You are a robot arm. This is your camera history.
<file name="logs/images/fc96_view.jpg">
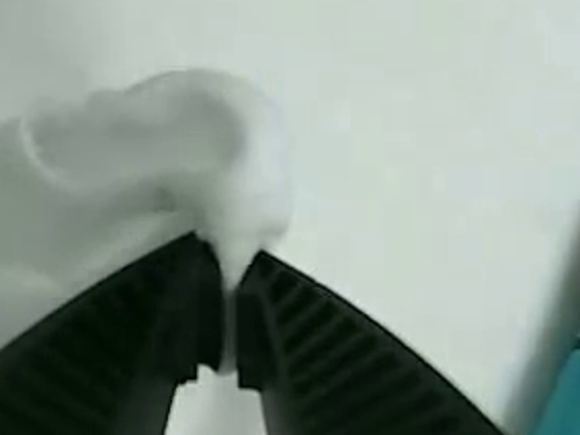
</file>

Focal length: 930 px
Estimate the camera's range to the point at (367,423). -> 99 millimeters
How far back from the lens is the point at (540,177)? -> 225 millimeters
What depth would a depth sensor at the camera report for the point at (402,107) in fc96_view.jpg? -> 220 millimeters
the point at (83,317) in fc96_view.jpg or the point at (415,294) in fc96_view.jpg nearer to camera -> The point at (83,317) in fc96_view.jpg
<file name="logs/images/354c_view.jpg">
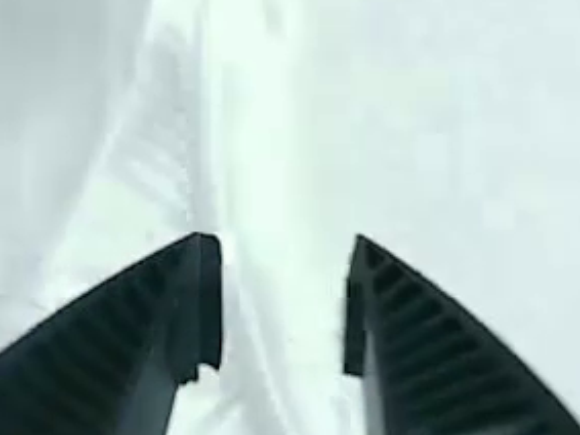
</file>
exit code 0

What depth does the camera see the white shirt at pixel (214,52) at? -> 237 millimeters
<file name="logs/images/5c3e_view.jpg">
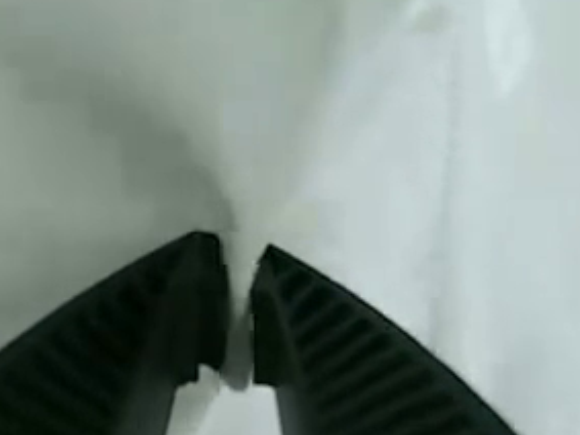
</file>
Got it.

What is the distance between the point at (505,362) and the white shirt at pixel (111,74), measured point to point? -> 116 millimeters
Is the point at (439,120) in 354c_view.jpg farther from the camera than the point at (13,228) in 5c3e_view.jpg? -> Yes
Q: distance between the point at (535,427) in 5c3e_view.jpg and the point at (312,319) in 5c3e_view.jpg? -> 131 millimeters
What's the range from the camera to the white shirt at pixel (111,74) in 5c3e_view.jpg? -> 155 millimeters
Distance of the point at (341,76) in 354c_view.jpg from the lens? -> 242 millimeters
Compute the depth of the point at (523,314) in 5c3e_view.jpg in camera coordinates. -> 218 millimeters
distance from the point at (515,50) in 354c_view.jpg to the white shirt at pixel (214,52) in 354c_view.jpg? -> 82 millimeters
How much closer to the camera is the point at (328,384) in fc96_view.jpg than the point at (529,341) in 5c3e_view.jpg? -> 114 millimeters
